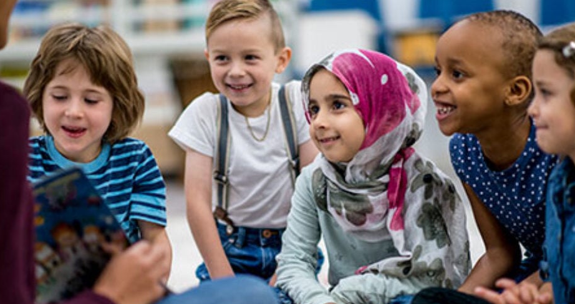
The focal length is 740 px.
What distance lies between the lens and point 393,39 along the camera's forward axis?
16.6 ft

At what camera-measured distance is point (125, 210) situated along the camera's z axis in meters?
1.48

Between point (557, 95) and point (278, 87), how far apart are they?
2.85 ft

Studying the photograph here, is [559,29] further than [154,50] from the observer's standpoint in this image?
No

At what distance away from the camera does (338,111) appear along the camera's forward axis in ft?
4.61

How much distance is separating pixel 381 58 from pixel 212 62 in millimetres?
459

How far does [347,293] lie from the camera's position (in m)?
1.35

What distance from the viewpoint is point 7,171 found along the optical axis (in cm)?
73

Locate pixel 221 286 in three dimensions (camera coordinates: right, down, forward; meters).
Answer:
(-0.08, 0.17, 0.94)

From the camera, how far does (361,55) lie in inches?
55.5

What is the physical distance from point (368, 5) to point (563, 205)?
4.77m

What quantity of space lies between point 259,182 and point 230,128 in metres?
0.14

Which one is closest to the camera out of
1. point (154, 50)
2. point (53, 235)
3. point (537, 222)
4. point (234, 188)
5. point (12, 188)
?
point (12, 188)

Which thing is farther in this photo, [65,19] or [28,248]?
[65,19]

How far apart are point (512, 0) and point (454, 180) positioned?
7.78 feet

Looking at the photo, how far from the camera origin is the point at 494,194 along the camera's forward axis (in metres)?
1.36

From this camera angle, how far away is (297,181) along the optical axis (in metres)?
1.52

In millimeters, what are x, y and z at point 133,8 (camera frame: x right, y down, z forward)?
(-1123, -1048, 5354)

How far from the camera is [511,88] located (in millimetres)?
1317

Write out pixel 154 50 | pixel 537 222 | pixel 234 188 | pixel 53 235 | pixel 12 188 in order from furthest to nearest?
pixel 154 50
pixel 234 188
pixel 537 222
pixel 53 235
pixel 12 188

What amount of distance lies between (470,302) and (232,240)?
2.33ft

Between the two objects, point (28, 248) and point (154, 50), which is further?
point (154, 50)

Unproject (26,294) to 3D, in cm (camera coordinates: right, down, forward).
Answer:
(-27, 15, 76)
